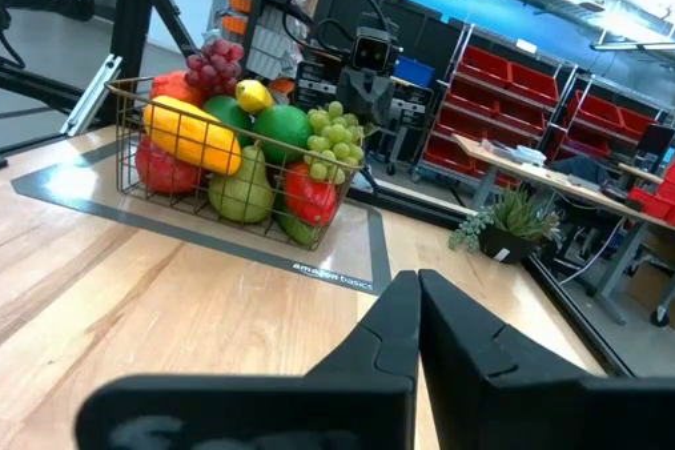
In the real world, the longest dimension of the produce @ (168, 125) is about 11.3 centimetres.
Along the camera's viewing axis, the red apple is 48.8 centimetres out.
